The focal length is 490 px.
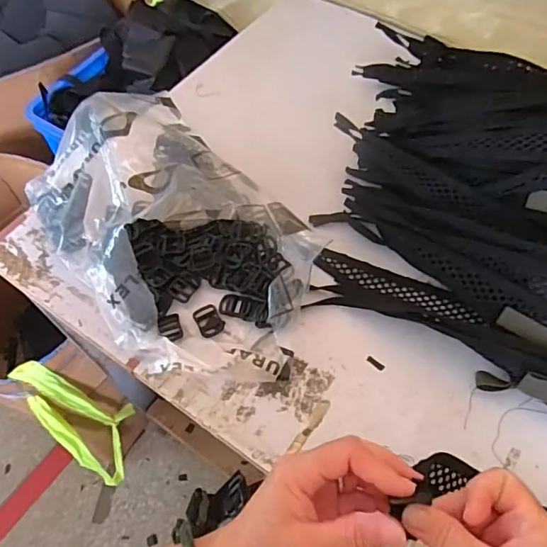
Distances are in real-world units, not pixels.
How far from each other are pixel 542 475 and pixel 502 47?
2.051 feet

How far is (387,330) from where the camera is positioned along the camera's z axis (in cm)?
52.2

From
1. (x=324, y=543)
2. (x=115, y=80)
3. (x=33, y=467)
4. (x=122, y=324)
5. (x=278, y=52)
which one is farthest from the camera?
(x=33, y=467)

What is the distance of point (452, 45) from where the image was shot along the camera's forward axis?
763mm

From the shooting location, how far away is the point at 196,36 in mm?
1020

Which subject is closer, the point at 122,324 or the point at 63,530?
the point at 122,324

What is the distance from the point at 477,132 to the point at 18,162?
3.259ft

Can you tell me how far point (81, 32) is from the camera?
54.75 inches

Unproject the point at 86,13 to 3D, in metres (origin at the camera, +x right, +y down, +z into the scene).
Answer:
(-0.517, -0.722, 1.366)

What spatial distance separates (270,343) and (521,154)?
1.075ft

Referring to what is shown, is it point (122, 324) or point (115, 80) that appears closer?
point (122, 324)

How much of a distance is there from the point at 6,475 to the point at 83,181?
36.73 inches

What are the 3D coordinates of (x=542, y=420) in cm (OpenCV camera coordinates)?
(25.1, 13.7, 46.0)

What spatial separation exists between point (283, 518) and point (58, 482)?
1058mm

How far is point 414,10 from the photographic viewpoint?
816 millimetres

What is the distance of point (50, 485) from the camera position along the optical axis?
115.0 cm

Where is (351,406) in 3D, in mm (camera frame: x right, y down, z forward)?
(76, 130, 481)

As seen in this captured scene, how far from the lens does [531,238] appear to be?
0.507m

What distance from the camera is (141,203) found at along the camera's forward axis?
0.504 metres

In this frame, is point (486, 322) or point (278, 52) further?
point (278, 52)

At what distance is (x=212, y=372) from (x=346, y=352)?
0.456 feet

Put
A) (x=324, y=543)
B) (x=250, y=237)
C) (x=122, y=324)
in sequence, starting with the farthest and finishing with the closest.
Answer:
(x=250, y=237) > (x=122, y=324) > (x=324, y=543)

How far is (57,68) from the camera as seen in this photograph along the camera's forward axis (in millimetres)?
1075
